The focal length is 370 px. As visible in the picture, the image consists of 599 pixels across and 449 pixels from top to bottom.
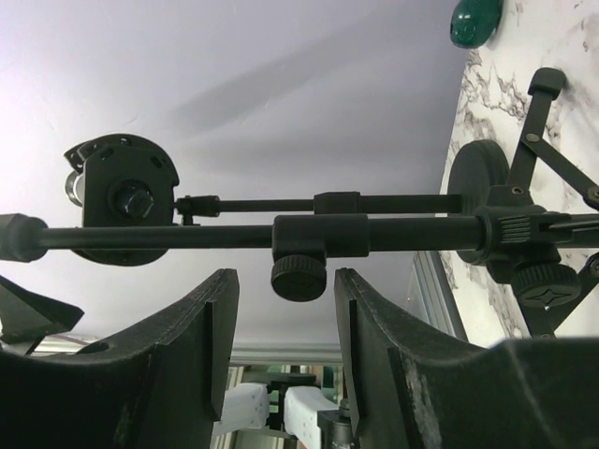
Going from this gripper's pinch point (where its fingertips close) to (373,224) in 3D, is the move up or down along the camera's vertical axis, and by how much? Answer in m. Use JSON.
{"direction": "up", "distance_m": 0.020}

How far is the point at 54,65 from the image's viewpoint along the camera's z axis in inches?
17.24

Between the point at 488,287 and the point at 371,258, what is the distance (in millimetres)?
288

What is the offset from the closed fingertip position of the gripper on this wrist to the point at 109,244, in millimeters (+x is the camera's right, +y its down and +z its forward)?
(-82, -11, 17)

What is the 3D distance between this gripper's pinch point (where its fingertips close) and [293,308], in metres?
0.543

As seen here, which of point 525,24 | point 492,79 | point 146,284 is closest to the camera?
point 525,24

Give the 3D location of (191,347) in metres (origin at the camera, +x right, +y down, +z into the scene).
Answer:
(-0.026, 0.029, 0.086)

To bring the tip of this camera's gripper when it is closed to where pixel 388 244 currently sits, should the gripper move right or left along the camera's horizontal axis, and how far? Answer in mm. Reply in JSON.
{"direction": "right", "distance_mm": 43}

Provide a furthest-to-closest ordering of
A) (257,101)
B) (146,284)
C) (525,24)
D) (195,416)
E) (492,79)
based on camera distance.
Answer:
(146,284) > (257,101) > (492,79) > (525,24) > (195,416)

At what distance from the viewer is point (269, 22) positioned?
1.277 ft

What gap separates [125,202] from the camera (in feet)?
0.854

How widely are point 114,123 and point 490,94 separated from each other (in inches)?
17.32

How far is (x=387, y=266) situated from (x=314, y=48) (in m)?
0.358

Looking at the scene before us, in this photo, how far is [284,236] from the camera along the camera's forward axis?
0.496 ft

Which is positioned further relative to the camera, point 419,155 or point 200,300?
point 419,155

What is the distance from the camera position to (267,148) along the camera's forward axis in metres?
0.481

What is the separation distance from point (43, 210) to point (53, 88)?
0.218 meters

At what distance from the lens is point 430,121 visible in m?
0.440

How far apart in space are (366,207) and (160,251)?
179mm

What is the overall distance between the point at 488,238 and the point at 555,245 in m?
0.023

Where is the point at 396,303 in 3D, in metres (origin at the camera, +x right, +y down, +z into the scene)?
(0.170, 0.139, 0.661)

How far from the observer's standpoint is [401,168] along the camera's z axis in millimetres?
484

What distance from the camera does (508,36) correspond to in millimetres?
272

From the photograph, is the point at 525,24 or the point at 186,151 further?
the point at 186,151

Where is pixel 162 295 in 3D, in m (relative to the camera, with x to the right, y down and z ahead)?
(-0.259, 0.127, 0.678)

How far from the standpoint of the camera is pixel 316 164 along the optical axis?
1.606 ft
